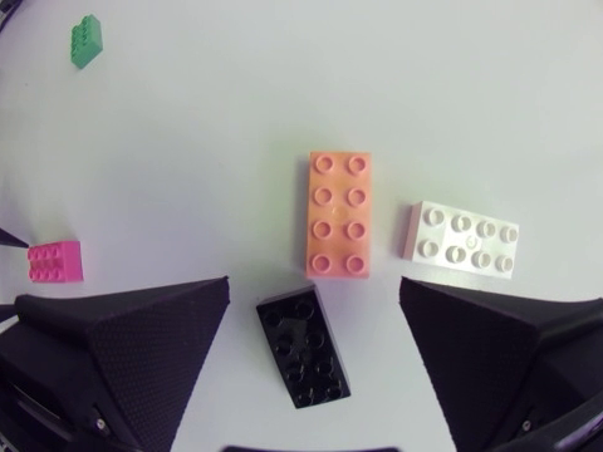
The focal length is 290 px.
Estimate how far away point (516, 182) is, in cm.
15.5
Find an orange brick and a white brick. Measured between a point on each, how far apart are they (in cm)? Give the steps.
Orange brick: at (339, 215), depth ≈ 13.8 cm
White brick: at (465, 239), depth ≈ 13.3 cm
Difference across the image ≈ 6.6 cm
Depth difference = 13.8 − 13.3 = 0.5 cm
Straight-line distance = √(difference across the image² + depth difference²) = √(6.6² + 0.5²) = 6.6 cm
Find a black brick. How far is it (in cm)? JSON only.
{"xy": [308, 345], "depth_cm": 13.0}
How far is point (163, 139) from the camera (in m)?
0.168
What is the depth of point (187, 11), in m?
0.183
